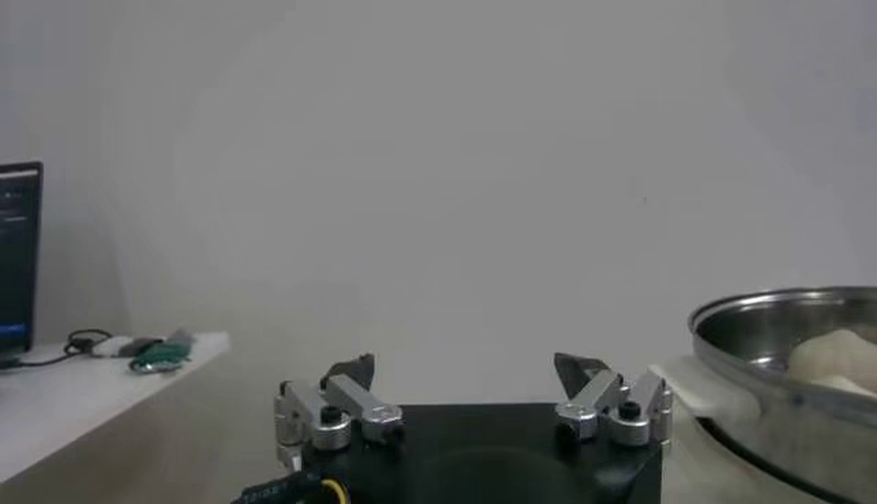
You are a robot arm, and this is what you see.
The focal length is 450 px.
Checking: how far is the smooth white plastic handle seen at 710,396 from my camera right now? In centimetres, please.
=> Approx. 32.5 centimetres
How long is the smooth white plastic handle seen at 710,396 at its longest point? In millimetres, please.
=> Approx. 77 millimetres
